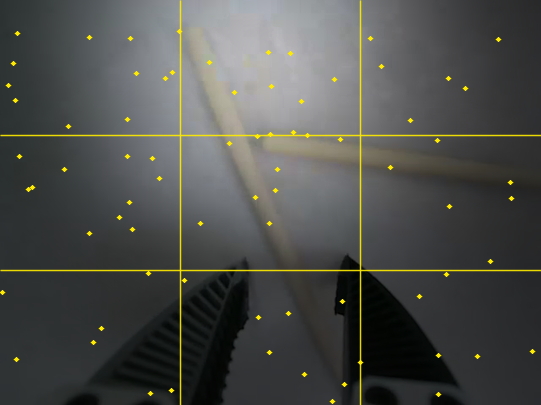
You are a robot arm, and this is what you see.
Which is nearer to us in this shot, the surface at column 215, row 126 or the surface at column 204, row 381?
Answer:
surface at column 204, row 381
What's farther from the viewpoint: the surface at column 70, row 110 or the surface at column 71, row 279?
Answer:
surface at column 71, row 279
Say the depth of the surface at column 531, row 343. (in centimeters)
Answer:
14.7
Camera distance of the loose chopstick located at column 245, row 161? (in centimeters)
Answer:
12.1
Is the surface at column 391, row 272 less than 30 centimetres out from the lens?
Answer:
yes
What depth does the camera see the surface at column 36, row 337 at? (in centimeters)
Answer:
15.1
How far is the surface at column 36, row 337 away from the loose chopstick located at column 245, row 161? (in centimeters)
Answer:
11.1
